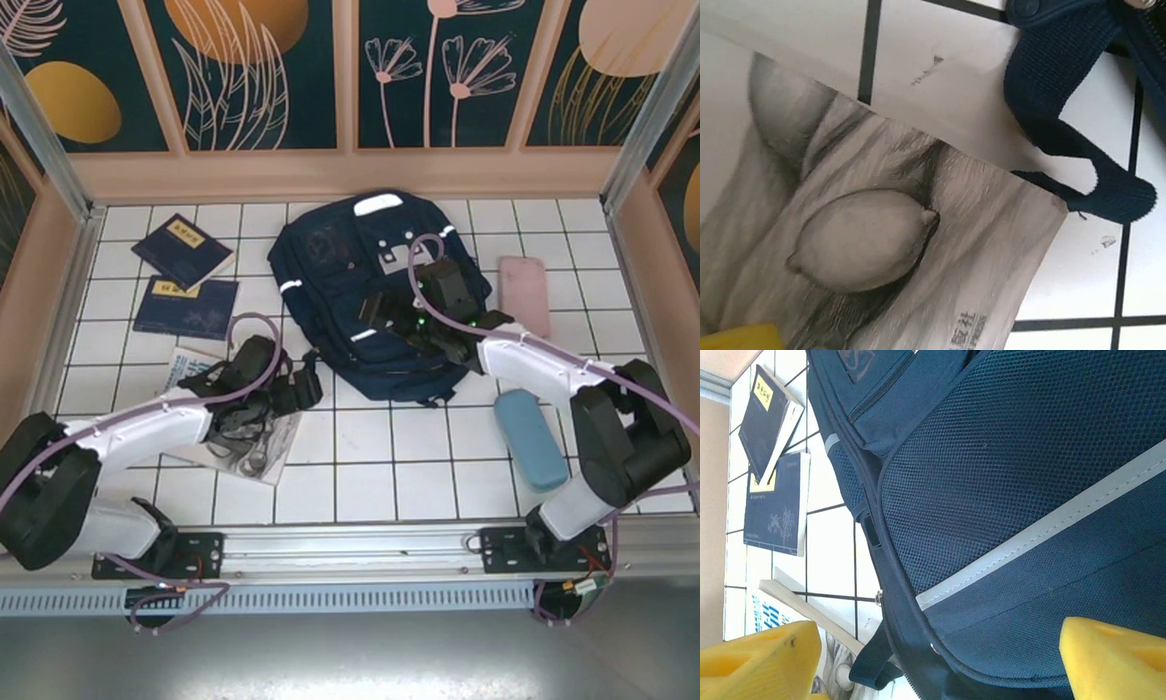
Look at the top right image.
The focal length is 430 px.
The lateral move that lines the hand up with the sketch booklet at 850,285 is 3 cm to the left.
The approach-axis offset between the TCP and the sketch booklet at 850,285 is 2 cm.
